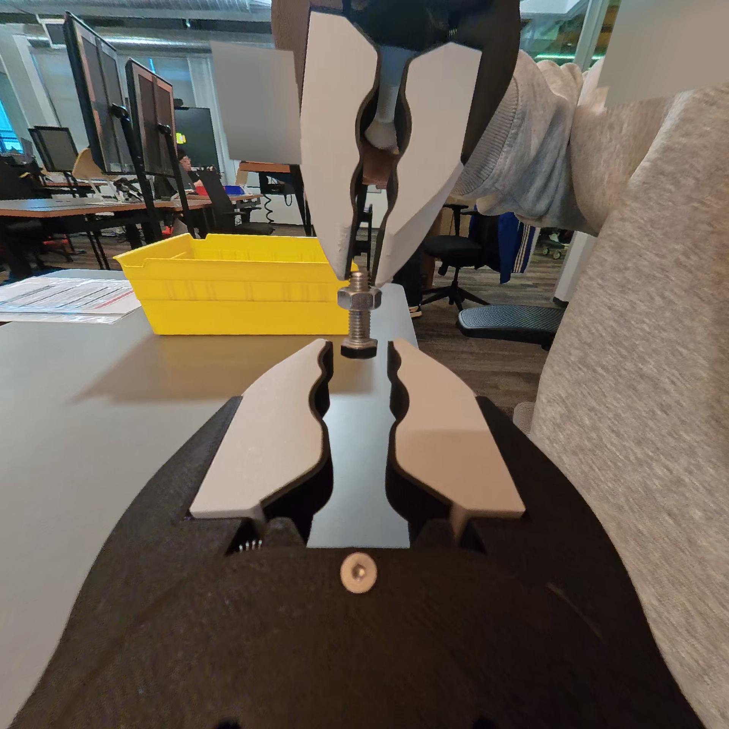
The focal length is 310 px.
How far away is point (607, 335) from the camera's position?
21.1cm

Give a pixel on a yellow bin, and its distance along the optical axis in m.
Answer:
(236, 292), 0.384 m

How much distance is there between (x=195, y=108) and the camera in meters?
4.98

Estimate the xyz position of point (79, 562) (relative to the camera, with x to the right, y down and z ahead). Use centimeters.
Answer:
(-15.9, 11.1, 17.1)

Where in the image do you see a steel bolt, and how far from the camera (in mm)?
(358, 323), 130 mm

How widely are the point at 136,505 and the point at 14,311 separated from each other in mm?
635

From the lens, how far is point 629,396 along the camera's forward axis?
19.7cm

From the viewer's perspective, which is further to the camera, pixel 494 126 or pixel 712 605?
pixel 494 126

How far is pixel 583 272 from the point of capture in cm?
23.9

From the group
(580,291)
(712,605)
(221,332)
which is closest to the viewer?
(712,605)

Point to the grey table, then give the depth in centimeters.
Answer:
(98,394), 30.1 centimeters

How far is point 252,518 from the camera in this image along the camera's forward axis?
0.205 feet

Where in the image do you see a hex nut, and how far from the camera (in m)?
(358, 299), 0.123 m

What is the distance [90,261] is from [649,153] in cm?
487.0

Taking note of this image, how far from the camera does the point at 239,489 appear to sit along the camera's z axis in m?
0.07

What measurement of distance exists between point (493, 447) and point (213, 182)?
394.1 centimetres

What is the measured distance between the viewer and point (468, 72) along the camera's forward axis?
0.12 metres

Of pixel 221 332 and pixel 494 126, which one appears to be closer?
pixel 494 126

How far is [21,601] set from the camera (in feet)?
0.51

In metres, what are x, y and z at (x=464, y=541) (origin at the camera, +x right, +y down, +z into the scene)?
(0.021, 0.038, 0.065)

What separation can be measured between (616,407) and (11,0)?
7.50 m
